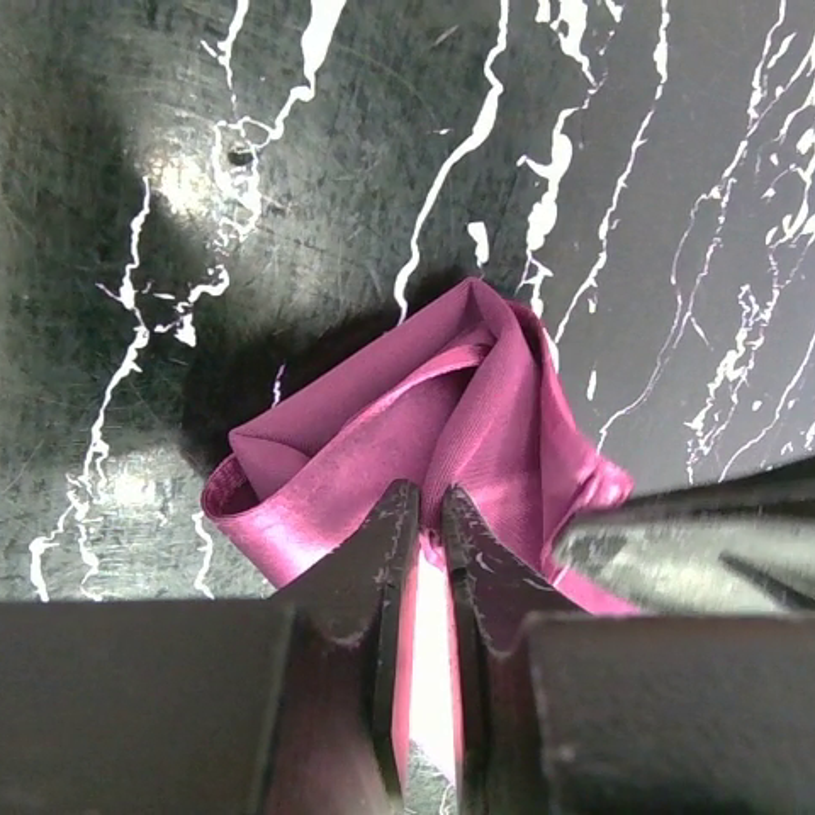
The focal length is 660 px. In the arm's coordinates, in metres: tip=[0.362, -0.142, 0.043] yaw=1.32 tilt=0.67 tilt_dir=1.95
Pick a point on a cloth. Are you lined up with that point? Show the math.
Cloth: pixel (452, 399)
Where the gripper would land, going straight down: (433, 499)
Offset right in the image: about 0.011 m
Offset up in the image: about 0.018 m
Image right, in the arm's axes = (cos(yaw), sin(yaw)) = (cos(1.32), sin(1.32)) = (0.248, 0.969)
Image up, in the arm's axes = (-sin(yaw), cos(yaw)) = (-0.969, 0.248)
Move = offset right * image right + offset up * image up = 0.011 * (0.248, 0.969) + 0.018 * (-0.969, 0.248) = (-0.015, 0.015) m
Goal = tip + move = (0.362, -0.142) + (-0.015, 0.015) = (0.347, -0.127) m
Distance to move = sqrt((-0.015)^2 + 0.015^2) = 0.021 m
Lined up (within 0.02 m)? 0.021 >= 0.02, so no
